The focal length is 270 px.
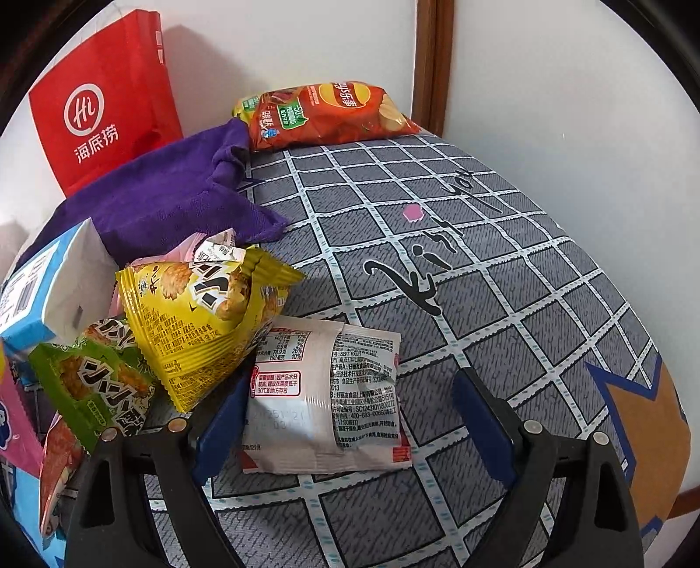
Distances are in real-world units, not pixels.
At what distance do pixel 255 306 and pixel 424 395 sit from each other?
0.245ft

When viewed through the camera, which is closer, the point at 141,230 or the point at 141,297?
the point at 141,297

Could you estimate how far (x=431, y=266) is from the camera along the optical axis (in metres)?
0.150

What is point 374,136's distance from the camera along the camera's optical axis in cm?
27.8

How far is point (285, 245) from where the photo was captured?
0.530ft

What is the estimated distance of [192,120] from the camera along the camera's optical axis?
13.13 inches

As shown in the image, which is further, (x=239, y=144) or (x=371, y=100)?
(x=371, y=100)

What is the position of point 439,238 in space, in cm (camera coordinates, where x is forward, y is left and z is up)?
(16.6, -5.5, 3.8)

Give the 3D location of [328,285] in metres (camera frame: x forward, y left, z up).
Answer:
(0.141, 0.014, 0.006)

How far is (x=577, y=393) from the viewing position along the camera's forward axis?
97 millimetres

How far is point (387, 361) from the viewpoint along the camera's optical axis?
0.101 meters

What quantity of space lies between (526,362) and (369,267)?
0.323ft

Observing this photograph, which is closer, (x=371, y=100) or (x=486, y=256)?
(x=486, y=256)

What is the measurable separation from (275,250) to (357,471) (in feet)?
0.426

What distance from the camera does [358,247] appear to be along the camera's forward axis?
0.521ft

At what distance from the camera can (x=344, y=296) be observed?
13.7 cm

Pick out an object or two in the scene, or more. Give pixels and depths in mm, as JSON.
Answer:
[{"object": "white packet", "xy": [324, 393], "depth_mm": 89}, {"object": "yellow packet", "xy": [197, 315], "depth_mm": 68}, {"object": "chip bag", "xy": [324, 114], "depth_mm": 249}]

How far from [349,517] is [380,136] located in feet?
1.129
